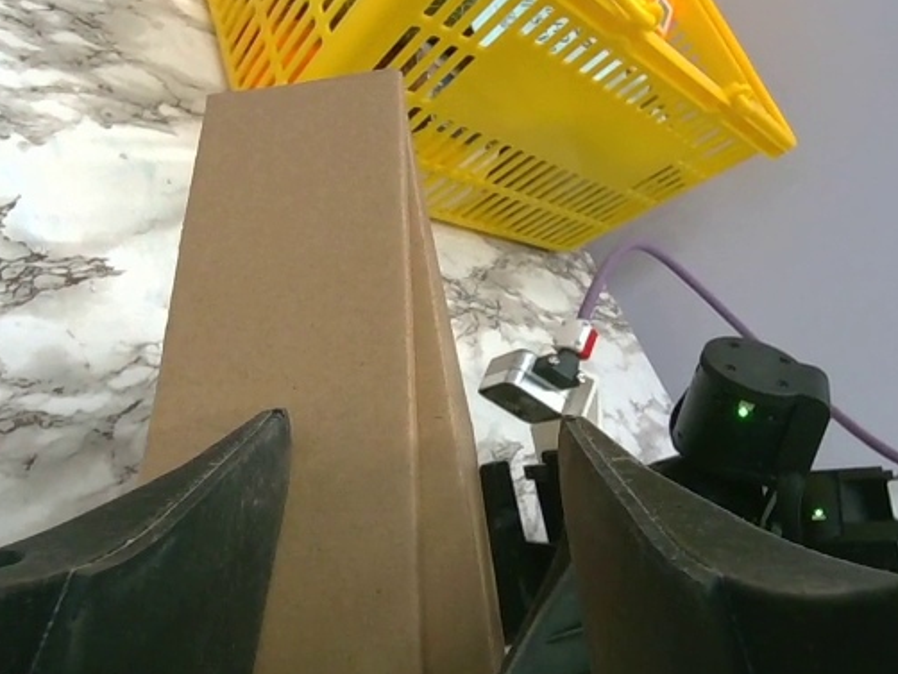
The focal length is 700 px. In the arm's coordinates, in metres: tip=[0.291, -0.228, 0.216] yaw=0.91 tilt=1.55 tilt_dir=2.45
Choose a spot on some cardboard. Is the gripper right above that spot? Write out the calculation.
Cardboard: at (308, 301)
Going straight down, the gripper lands at: (399, 447)
Error right in the image ≈ -0.020 m
Error up in the image ≈ 0.039 m
Image right, in the arm's axes = (cos(yaw), sin(yaw)) = (cos(0.91), sin(0.91)) = (0.614, 0.790)
Image up, in the arm's axes = (-sin(yaw), cos(yaw)) = (-0.790, 0.614)
Move = error right × image right + error up × image up = -0.020 × (0.614, 0.790) + 0.039 × (-0.790, 0.614) = (-0.043, 0.008) m
Goal = tip + move = (0.291, -0.228) + (-0.043, 0.008) = (0.248, -0.220) m
Length of the move = √((-0.043)² + 0.008²) = 0.044 m
Lined up (within 0.02 m)? 0.044 ≥ 0.02, so no
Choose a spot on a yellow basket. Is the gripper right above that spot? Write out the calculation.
Yellow basket: at (562, 117)
Going straight down, the gripper lands at: (399, 447)
Error right in the image ≈ 0.171 m
Error up in the image ≈ 0.349 m
Image right, in the arm's axes = (cos(yaw), sin(yaw)) = (cos(0.91), sin(0.91)) = (0.614, 0.790)
Image up, in the arm's axes = (-sin(yaw), cos(yaw)) = (-0.790, 0.614)
Move = error right × image right + error up × image up = 0.171 × (0.614, 0.790) + 0.349 × (-0.790, 0.614) = (-0.171, 0.349) m
Goal = tip + move = (0.291, -0.228) + (-0.171, 0.349) = (0.120, 0.121) m
Length of the move = √((-0.171)² + 0.349²) = 0.389 m
Lined up (within 0.02 m)? 0.389 ≥ 0.02, so no
